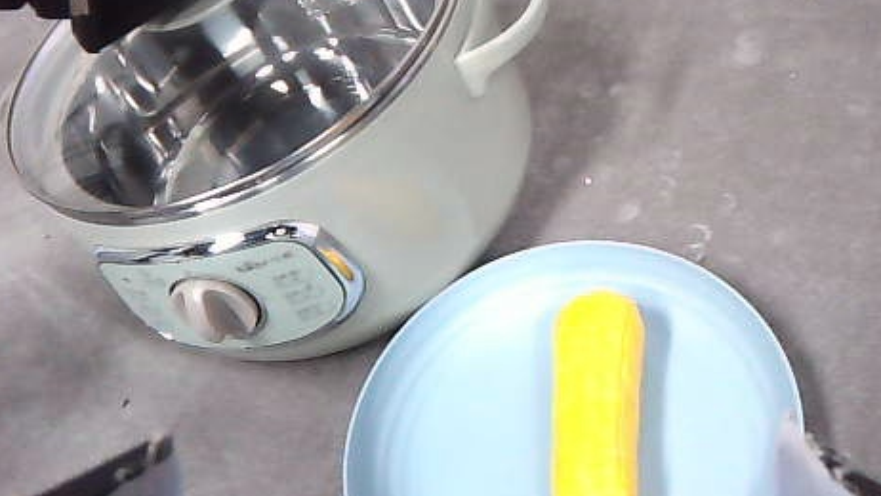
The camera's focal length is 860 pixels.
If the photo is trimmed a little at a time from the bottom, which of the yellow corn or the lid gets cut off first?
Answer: the yellow corn
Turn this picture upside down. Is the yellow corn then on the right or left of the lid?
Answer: left
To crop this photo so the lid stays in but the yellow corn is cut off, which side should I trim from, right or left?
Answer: right
